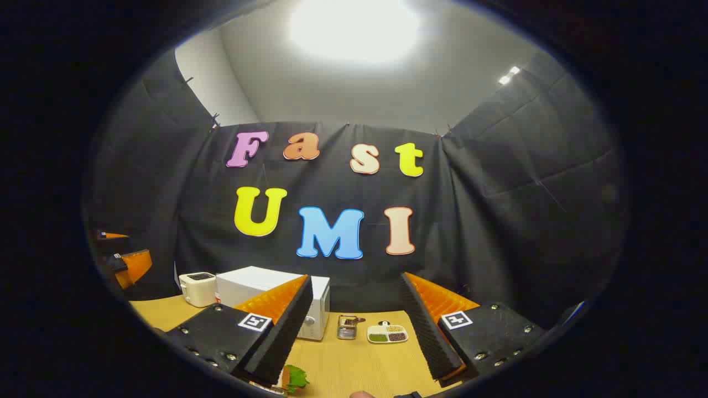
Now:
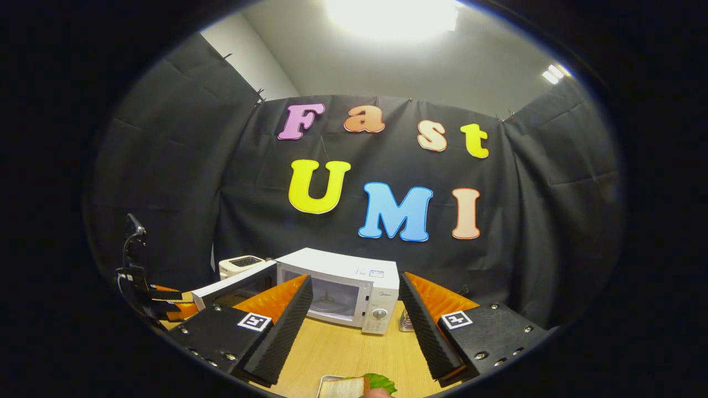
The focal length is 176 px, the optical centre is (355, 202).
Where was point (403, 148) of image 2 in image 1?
[336, 173]
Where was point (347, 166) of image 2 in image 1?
[284, 192]
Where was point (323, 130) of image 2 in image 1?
[266, 157]
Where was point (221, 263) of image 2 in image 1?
[181, 277]
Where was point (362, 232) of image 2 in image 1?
[299, 252]
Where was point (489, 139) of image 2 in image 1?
[424, 156]
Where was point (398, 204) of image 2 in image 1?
[331, 226]
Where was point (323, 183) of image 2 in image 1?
[263, 209]
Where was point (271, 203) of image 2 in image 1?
[220, 226]
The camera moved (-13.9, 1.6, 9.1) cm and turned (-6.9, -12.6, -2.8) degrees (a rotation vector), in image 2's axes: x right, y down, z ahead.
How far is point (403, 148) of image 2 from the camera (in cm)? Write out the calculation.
In image 1: (336, 173)
Lens distortion: too large to triangulate
Depth by eye ≈ 86.9 cm
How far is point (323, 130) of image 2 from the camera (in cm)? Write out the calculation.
In image 1: (266, 157)
Lens distortion: too large to triangulate
Depth by eye ≈ 93.1 cm
